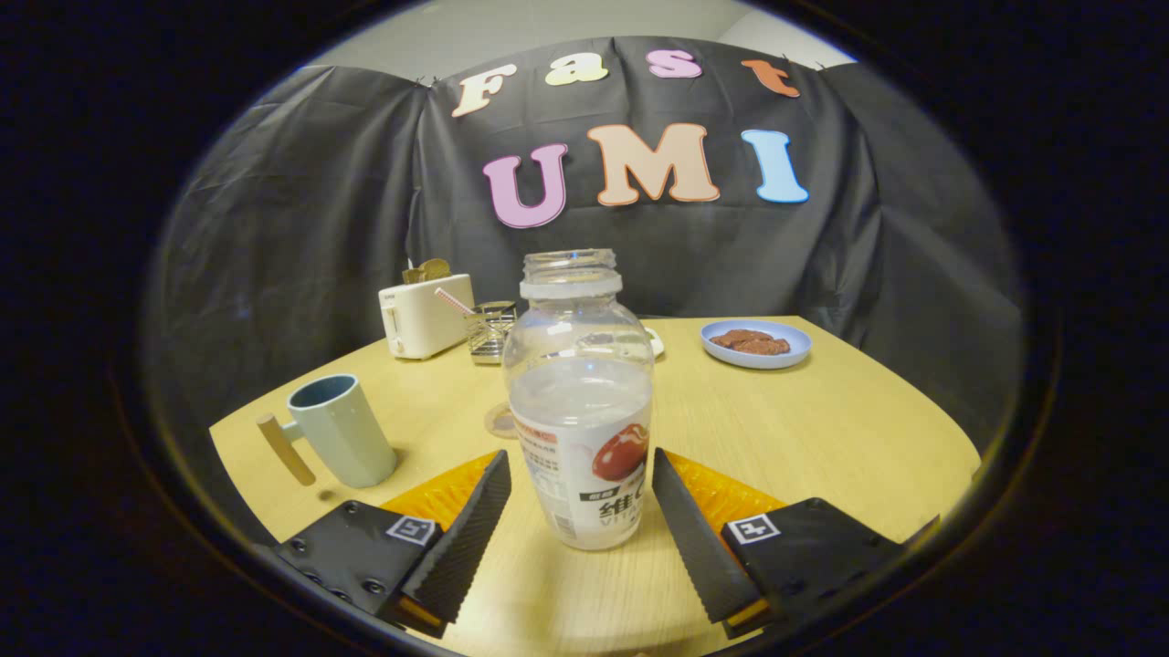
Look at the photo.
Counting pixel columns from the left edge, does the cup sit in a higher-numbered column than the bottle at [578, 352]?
no

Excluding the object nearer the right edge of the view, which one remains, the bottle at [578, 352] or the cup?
the cup

